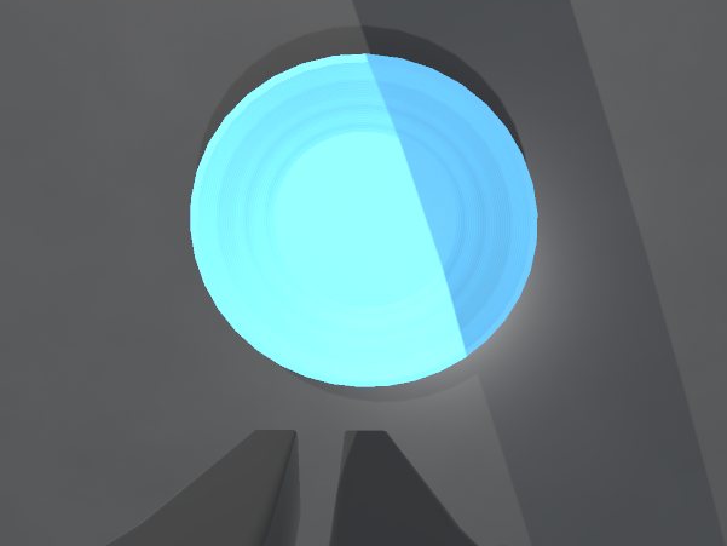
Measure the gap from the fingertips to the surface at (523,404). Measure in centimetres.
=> About 24.0 centimetres from the surface at (523,404).
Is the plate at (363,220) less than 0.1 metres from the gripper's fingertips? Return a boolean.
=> false
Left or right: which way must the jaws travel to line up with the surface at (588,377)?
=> That's right.
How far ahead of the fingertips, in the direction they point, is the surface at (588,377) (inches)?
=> 7.8 inches or so.
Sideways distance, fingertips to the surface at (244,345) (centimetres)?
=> Should be 6.1 centimetres to the left.
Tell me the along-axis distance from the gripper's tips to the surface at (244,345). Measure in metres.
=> About 0.199 metres, forward only.
